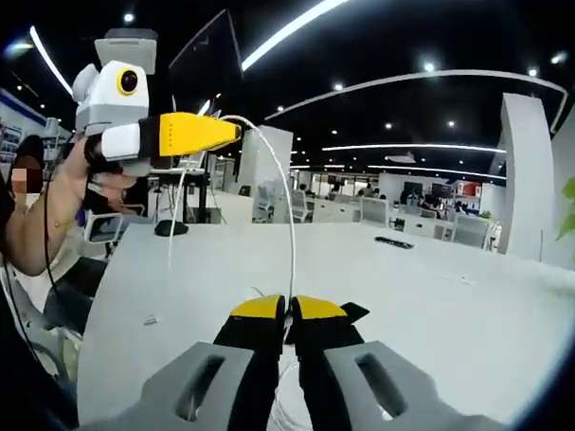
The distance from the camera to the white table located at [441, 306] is 22.3 centimeters.
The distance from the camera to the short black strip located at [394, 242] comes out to 66.6 centimeters.
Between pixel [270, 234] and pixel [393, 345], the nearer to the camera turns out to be pixel [393, 345].
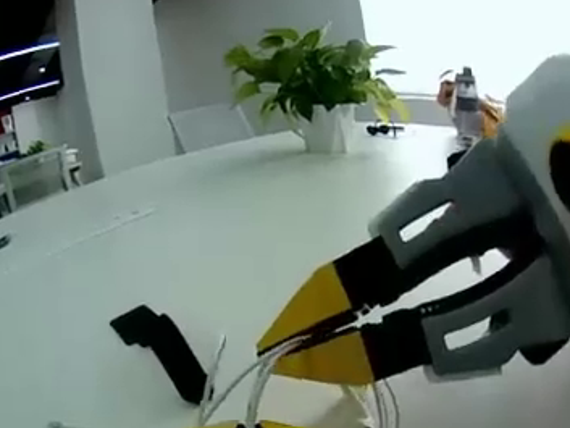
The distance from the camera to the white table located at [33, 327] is 23.4 centimeters.
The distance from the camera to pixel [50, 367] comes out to 18.7 centimeters.
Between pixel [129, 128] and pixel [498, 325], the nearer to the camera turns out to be pixel [498, 325].
